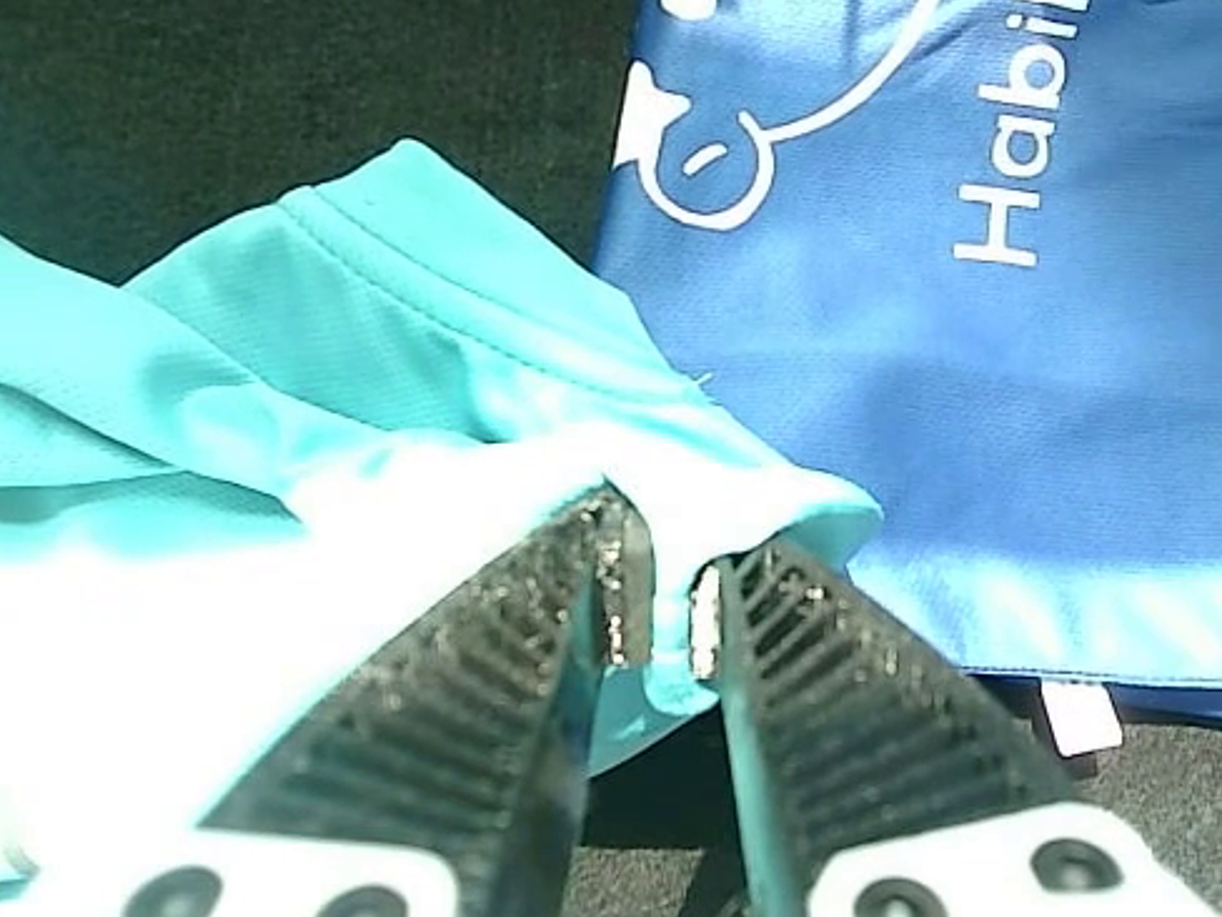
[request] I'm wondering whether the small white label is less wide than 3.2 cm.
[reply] Yes
